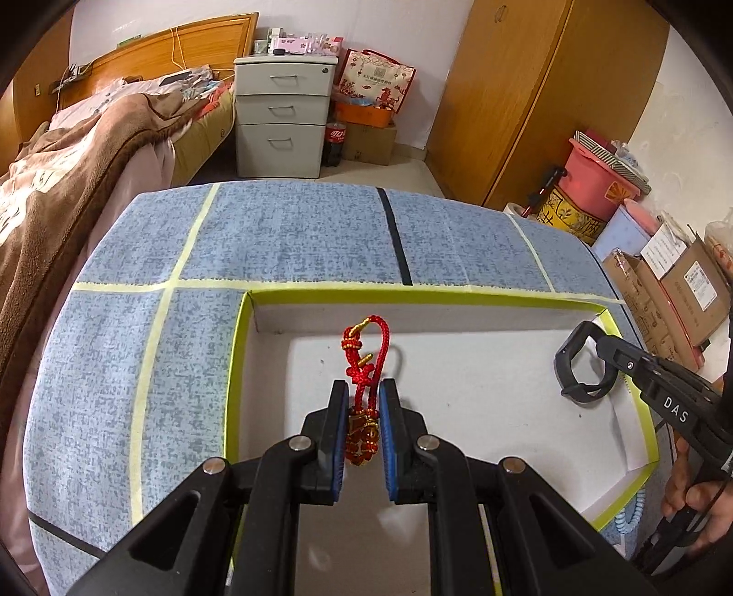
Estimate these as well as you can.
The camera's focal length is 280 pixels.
how far behind the point at column 301, row 217, depth-wise, is the cola bottle at column 334, row 137? [m]
Something like 0.917 metres.
More than 0.07 metres between the camera and the white box at column 503, row 389? (Y/N)
Y.
At what distance from the camera does the point at column 550, row 271 appear? [m]
Approximately 0.238 metres.
0.08 metres: is the point at column 444, row 344 farther than that from the camera? (Y/N)
Y.
Report the point-to-point distance between the cola bottle at column 334, row 137 and the white box at column 503, row 389. [m]
It's about 1.323 metres.
Camera distance of the point at column 189, row 417? [m]
0.111 metres.
Relative to the camera, is the point at column 346, row 499 nearer than the point at column 390, row 213? (Y/N)
Y.
